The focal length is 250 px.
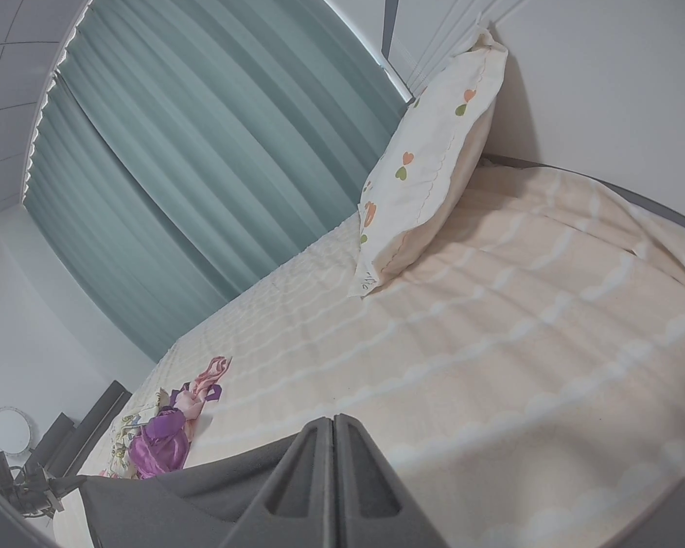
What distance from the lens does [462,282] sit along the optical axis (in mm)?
302

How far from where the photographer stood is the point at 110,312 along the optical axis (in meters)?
1.895

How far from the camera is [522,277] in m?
0.240

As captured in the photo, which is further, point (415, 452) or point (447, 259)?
point (447, 259)

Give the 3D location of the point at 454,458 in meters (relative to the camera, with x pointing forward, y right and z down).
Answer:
(0.149, 0.085, 0.133)

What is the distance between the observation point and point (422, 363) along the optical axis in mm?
240

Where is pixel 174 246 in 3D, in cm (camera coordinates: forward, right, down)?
(152.7, -115.9, -20.2)

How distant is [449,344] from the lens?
0.785 feet

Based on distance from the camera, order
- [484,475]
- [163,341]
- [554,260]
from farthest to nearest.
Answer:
[163,341] > [554,260] > [484,475]

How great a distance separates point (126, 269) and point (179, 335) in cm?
73.1

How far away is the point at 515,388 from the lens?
164 millimetres

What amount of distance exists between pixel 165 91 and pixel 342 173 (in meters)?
1.196

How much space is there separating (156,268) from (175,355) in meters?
0.836

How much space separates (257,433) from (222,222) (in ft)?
4.711

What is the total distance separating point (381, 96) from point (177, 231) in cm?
154.6

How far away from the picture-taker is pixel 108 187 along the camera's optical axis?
134.6 centimetres

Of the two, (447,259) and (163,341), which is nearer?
(447,259)

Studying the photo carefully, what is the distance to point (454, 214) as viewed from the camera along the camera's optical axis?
16.83 inches

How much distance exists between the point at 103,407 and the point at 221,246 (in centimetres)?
202.5

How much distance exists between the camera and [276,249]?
59.58 inches

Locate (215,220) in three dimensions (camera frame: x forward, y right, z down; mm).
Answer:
(1459, -795, -349)

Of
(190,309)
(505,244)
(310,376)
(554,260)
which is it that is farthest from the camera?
(190,309)

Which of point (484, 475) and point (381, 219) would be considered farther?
point (381, 219)
